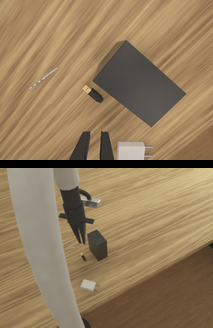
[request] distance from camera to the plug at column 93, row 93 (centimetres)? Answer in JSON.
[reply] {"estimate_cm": 20.3}
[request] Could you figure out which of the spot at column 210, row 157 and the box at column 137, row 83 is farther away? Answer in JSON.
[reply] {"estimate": "spot at column 210, row 157"}
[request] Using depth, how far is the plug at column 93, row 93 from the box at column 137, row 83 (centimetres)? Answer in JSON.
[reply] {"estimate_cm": 10.4}
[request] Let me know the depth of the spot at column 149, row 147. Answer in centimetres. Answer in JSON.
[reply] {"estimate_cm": 23.3}
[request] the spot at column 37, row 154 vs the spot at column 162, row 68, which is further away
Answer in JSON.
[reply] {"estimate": "spot at column 37, row 154"}
